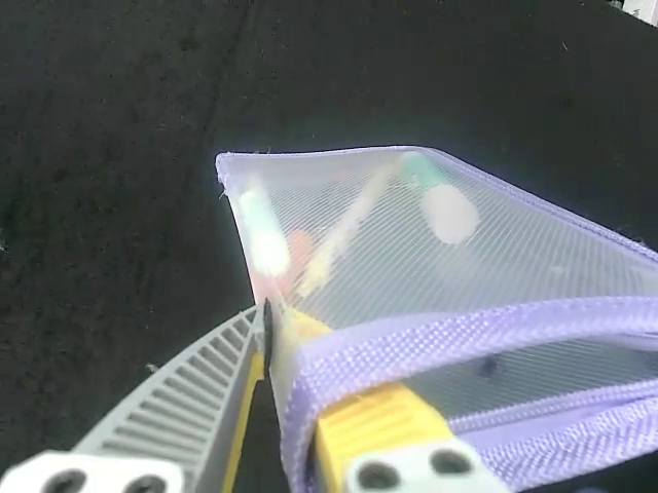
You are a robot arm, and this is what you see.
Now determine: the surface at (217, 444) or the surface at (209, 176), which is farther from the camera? surface at (209, 176)
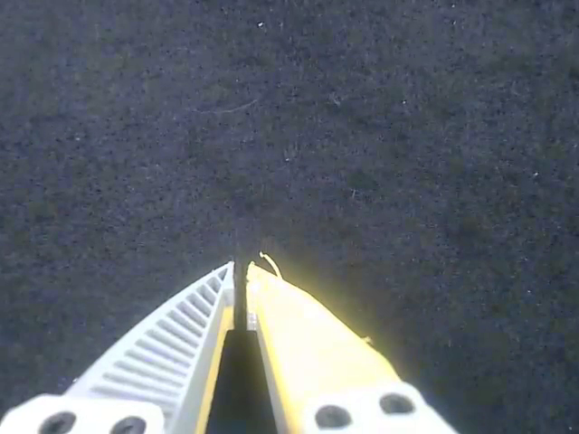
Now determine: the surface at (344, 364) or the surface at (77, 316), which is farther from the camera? surface at (77, 316)
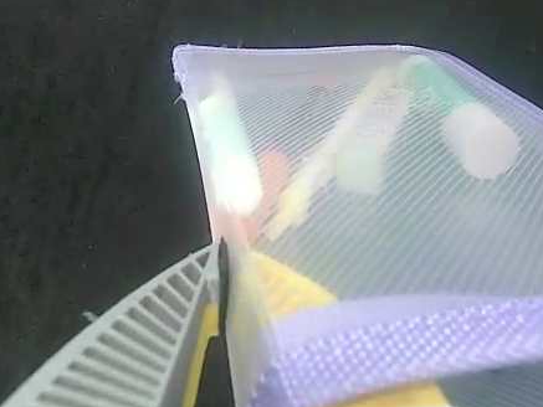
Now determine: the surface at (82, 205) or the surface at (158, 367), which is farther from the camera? surface at (82, 205)
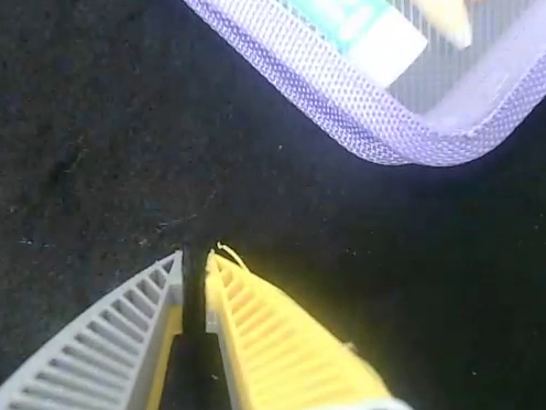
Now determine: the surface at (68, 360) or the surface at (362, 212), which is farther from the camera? surface at (362, 212)
